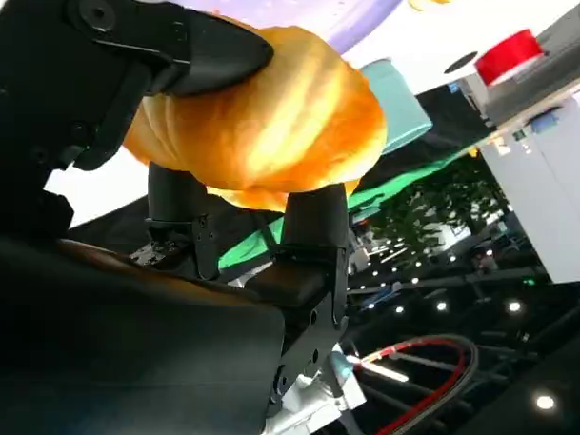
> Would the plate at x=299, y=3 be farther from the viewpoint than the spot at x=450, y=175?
No.
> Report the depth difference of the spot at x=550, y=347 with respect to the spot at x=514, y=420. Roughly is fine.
0.7 m.
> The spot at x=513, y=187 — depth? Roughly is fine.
2.2 m.
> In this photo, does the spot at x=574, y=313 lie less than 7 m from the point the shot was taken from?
Yes.
